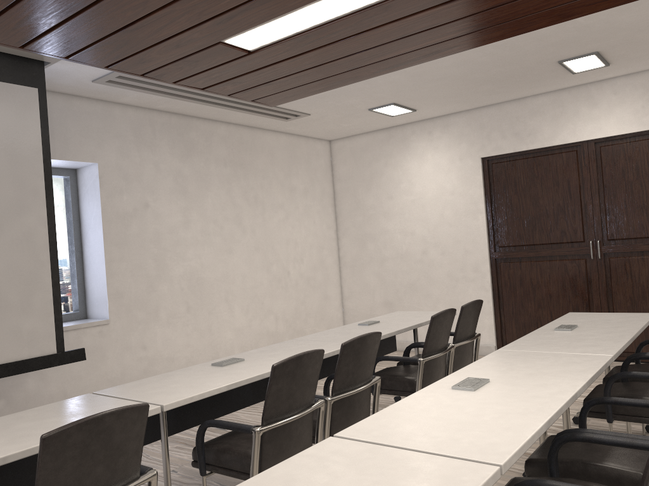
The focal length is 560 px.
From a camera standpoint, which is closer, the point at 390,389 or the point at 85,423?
the point at 85,423

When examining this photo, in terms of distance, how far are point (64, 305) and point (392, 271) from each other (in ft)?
13.1

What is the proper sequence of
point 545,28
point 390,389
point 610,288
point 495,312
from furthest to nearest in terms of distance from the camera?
point 495,312 > point 610,288 > point 545,28 > point 390,389

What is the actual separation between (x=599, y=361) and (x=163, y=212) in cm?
426

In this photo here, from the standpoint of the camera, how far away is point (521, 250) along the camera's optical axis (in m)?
6.41

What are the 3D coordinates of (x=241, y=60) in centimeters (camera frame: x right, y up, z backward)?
(-45, 99, -305)

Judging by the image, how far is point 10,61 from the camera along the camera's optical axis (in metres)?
3.93

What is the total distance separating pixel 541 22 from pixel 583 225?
3721 millimetres

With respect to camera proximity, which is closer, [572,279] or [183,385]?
[183,385]

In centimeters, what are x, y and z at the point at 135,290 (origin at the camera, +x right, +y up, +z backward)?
(-178, -45, -532)

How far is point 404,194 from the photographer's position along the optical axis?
726 centimetres

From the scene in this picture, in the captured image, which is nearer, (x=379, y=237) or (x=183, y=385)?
(x=183, y=385)

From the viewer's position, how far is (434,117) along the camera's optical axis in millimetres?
6949

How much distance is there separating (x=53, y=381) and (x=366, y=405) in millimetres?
2896

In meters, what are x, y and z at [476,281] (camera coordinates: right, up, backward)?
(1.81, -0.45, -6.71)

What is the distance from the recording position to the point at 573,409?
14.5ft

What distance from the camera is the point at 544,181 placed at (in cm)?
623

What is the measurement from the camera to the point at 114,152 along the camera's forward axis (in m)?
5.24

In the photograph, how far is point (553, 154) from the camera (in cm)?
617

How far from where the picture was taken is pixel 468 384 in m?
2.35

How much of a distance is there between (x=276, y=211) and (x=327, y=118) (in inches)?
51.0

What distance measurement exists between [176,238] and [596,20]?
4.17m

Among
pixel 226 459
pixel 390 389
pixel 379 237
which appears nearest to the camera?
pixel 226 459
